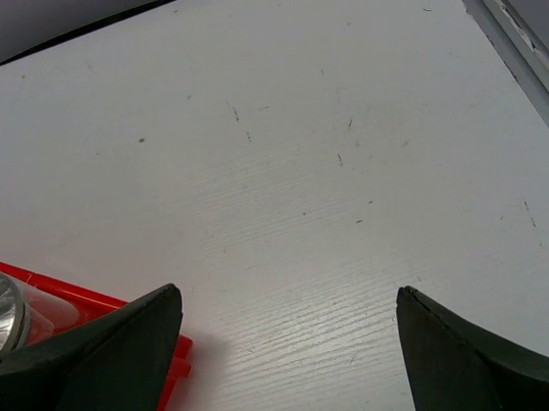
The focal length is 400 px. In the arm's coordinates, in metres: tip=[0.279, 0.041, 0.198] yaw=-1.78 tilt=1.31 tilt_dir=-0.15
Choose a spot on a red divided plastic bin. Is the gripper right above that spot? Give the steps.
Red divided plastic bin: at (93, 303)
Where the gripper would land: (346, 365)
Error right in the picture ≈ -0.175 m
Error up in the picture ≈ 0.036 m
Picture right, in the arm's axes = (cos(yaw), sin(yaw)) = (cos(-1.78), sin(-1.78)) = (-0.208, -0.978)
Picture up, in the arm's axes = (-sin(yaw), cos(yaw)) = (0.978, -0.208)
Move = error right × picture right + error up × picture up = -0.175 × (-0.208, -0.978) + 0.036 × (0.978, -0.208) = (0.072, 0.164) m
New position = tip + move = (0.279, 0.041) + (0.072, 0.164) = (0.351, 0.205) m
Length of the move = √(0.072² + 0.164²) = 0.179 m
Lined up (within 0.02 m)? 0.179 ≥ 0.02, so no
